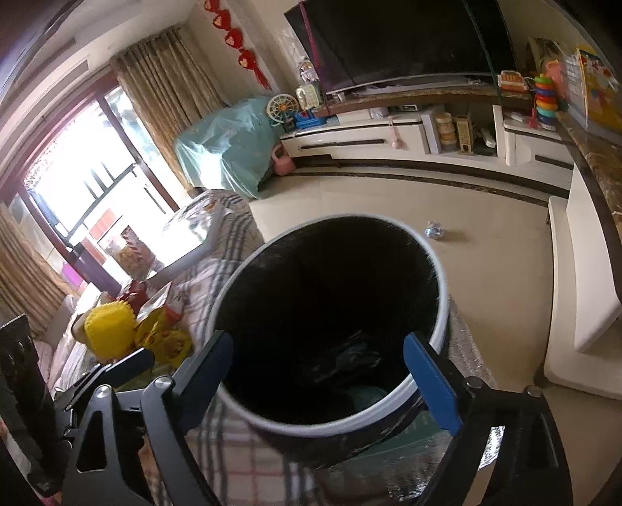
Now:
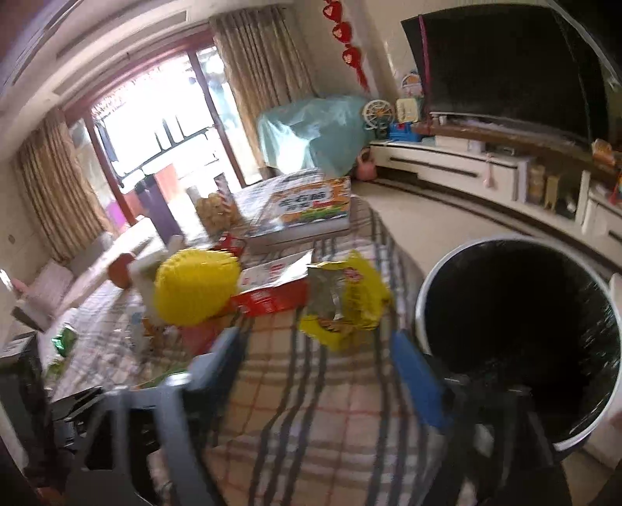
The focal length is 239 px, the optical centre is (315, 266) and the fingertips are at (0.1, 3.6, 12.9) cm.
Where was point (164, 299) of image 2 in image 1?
[96, 347]
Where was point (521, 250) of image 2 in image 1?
[327, 227]
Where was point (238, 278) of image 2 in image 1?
[136, 316]
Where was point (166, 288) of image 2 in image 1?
[92, 337]
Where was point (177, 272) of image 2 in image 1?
[94, 325]
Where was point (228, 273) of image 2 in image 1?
[122, 316]
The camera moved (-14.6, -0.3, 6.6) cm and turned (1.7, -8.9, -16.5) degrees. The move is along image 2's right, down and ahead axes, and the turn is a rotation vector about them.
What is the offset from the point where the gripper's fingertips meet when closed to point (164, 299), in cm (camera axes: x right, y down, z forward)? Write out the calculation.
Same point in image 1: (96, 347)
Lens distortion: too large to triangulate
Estimated depth ≈ 17.9 cm
Right of the camera ≈ -13.3 cm
Down from the camera ≈ 2.9 cm
Offset = (right, down, depth) − fingertips = (-13.3, 2.9, 17.9) − (0.1, 3.6, 12.9) = (-13.4, -0.7, 5.0) cm
Between the fingers? no
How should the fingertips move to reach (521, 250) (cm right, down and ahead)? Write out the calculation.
Same point in image 1: (327, 227)
Lens distortion: too large to triangulate
Estimated depth ≈ 17.2 cm
Right of the camera ≈ 20.5 cm
Down from the camera ≈ -1.7 cm
Offset = (right, down, depth) − fingertips = (20.5, -1.7, 17.2) − (0.1, 3.6, 12.9) = (20.4, -5.3, 4.3) cm
Between the fingers? no
